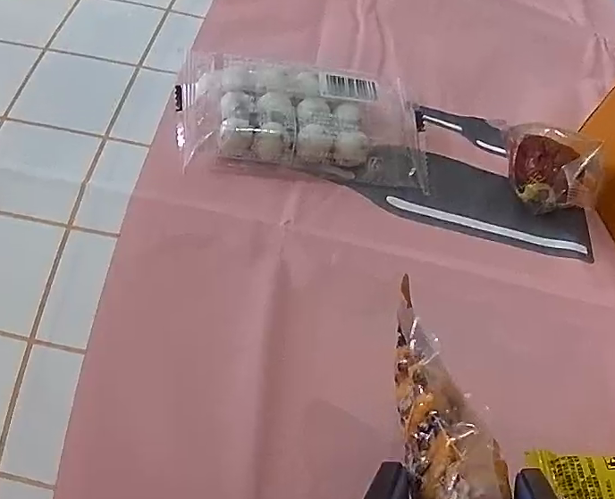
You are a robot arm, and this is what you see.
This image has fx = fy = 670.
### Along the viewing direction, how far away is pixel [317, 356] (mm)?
238 mm

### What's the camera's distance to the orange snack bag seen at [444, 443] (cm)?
14.2 cm

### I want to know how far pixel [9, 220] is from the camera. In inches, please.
9.5 in

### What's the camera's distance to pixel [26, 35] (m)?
0.301 m

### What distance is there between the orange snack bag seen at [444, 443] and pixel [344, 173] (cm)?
17.2 cm

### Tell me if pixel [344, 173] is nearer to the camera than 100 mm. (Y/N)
N

